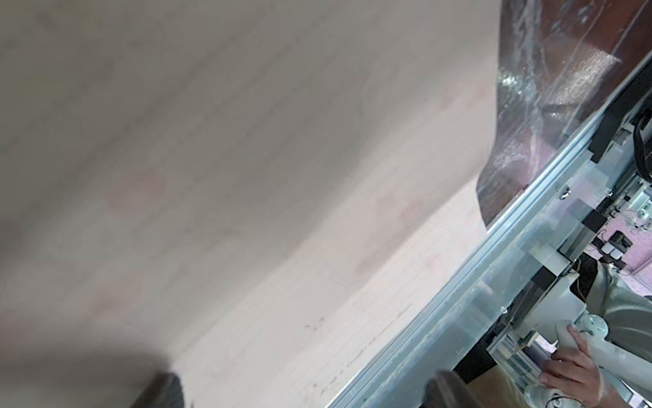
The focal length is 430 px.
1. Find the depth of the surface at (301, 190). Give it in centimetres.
9.1 cm.
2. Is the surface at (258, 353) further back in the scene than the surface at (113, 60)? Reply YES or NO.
YES.
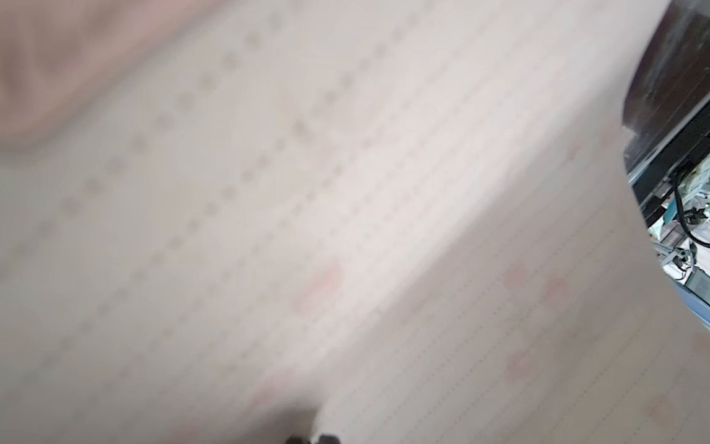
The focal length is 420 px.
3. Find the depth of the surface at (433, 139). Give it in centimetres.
6.9 cm.
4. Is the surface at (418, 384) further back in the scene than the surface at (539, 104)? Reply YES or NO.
YES.
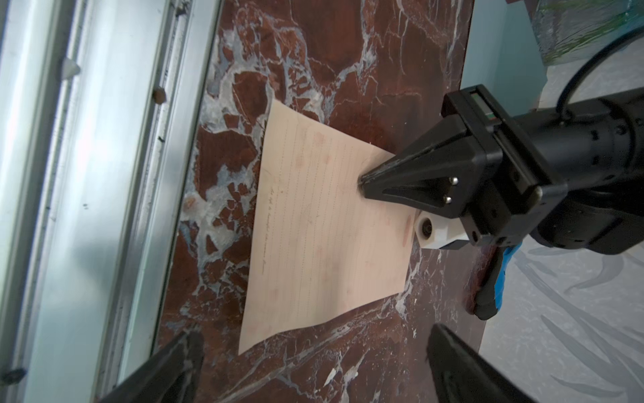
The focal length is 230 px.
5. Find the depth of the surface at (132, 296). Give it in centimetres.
10.8 cm.
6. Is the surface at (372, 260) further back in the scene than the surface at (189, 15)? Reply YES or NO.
YES.
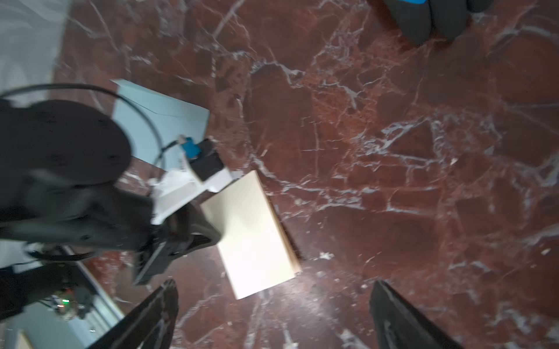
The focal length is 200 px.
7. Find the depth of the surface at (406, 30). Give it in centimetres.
20.5 cm.
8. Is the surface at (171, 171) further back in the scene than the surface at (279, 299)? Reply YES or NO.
NO.
